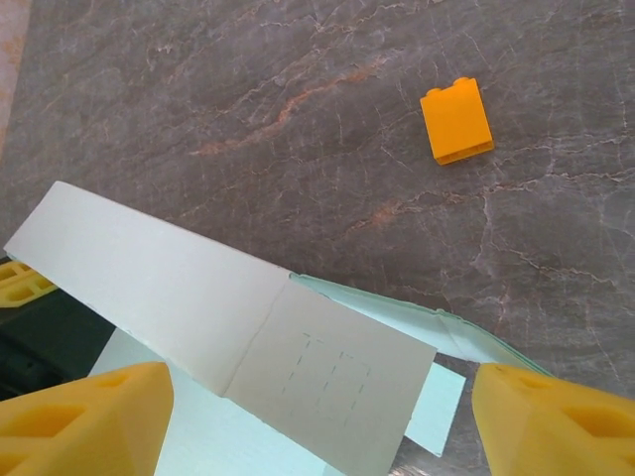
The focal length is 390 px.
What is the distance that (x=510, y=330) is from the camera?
0.206 m

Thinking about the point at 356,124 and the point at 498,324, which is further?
the point at 356,124

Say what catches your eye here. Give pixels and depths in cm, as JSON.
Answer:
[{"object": "paper box", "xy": [249, 328], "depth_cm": 10.8}, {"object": "small orange toy brick", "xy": [456, 121], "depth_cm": 21.5}]

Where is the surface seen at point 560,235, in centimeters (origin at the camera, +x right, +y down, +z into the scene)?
(12.4, 0.0, 19.9)

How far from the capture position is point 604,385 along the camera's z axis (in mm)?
184

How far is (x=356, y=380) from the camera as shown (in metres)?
0.093

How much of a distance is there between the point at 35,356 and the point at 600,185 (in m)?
0.285

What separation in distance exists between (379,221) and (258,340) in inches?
6.16

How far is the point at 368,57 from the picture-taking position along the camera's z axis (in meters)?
0.263

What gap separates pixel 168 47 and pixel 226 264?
0.331 m

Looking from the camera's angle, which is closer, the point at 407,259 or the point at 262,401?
the point at 262,401

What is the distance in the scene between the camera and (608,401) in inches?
2.79

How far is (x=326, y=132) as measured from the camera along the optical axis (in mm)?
273

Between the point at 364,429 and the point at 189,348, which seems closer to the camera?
the point at 364,429

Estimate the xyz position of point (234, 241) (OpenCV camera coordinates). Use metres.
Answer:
(-0.068, 0.005, 0.303)

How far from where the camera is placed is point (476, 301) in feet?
0.706

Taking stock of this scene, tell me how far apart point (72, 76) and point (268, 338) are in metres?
0.483

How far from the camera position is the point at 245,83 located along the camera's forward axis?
314 millimetres
